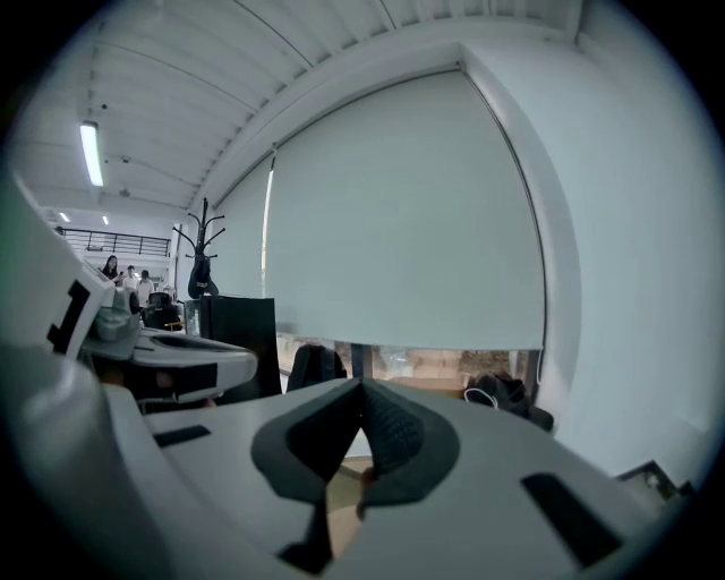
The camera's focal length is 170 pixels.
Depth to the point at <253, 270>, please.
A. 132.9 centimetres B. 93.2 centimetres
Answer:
A
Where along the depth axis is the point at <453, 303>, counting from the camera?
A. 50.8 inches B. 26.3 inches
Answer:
B
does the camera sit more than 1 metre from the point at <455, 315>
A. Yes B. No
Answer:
B
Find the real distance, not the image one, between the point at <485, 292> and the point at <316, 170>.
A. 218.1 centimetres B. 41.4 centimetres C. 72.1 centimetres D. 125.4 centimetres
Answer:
D
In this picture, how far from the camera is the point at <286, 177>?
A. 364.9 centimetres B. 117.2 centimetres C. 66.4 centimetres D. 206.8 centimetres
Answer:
B
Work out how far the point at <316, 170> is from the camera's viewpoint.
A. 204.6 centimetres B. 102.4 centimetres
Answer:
B
